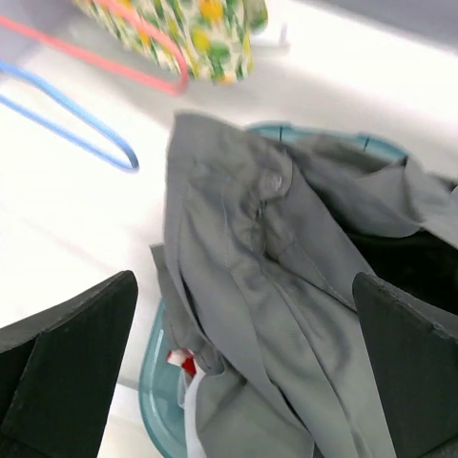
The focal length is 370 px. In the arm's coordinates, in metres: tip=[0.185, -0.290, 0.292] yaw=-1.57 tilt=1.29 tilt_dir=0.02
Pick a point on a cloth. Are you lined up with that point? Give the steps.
Cloth: at (211, 31)
Spot straight below the gripper: (256, 326)
Gap right in the picture ≈ -0.048 m
Gap up in the picture ≈ 0.291 m
Picture right, in the arm's axes = (cos(yaw), sin(yaw)) = (cos(-1.57), sin(-1.57)) = (0.001, -1.000)
Picture up, in the arm's axes = (-sin(yaw), cos(yaw)) = (1.000, 0.001)
Move = gap right × picture right + gap up × picture up = -0.048 × (0.001, -1.000) + 0.291 × (1.000, 0.001) = (0.291, 0.048) m
Goal = tip + move = (0.185, -0.290) + (0.291, 0.048) = (0.476, -0.242) m
Length of the move = √(0.291² + 0.048²) = 0.295 m
Lined up (within 0.02 m)? 0.295 ≥ 0.02, so no
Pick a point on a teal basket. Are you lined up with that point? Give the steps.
Teal basket: at (158, 386)
Spot straight below the gripper: (256, 326)
Gap right in the picture ≈ -0.091 m
Gap up in the picture ≈ -0.035 m
Picture right, in the arm's axes = (cos(yaw), sin(yaw)) = (cos(-1.57), sin(-1.57)) = (0.001, -1.000)
Picture up, in the arm's axes = (-sin(yaw), cos(yaw)) = (1.000, 0.001)
Move = gap right × picture right + gap up × picture up = -0.091 × (0.001, -1.000) + (-0.035) × (1.000, 0.001) = (-0.035, 0.091) m
Goal = tip + move = (0.185, -0.290) + (-0.035, 0.091) = (0.150, -0.199) m
Length of the move = √((-0.035)² + 0.091²) = 0.097 m
Lined up (within 0.02 m)? 0.097 ≥ 0.02, so no
